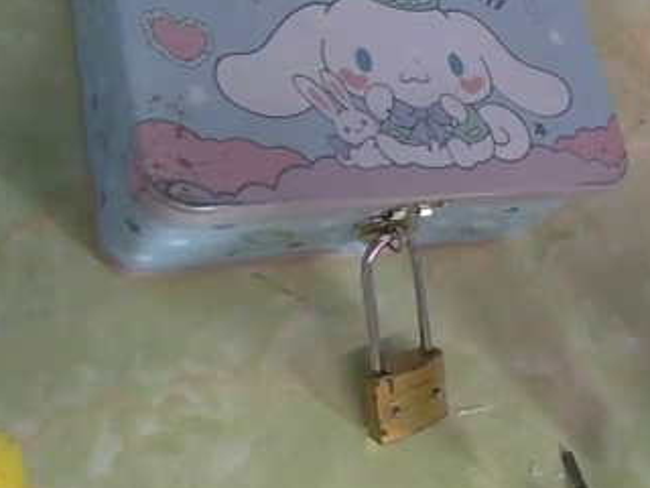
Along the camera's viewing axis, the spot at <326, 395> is 11.3 inches out.
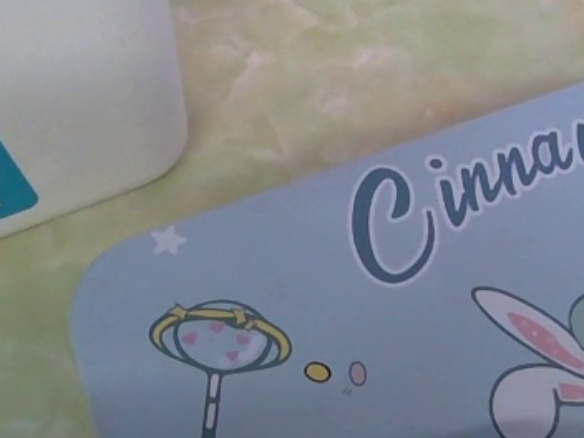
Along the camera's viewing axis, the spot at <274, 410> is 3.9 inches out.
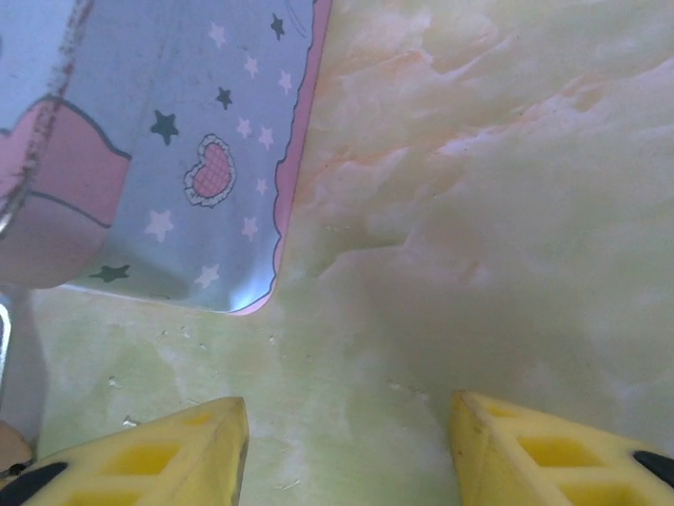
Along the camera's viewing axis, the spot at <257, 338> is 4.8 inches out.
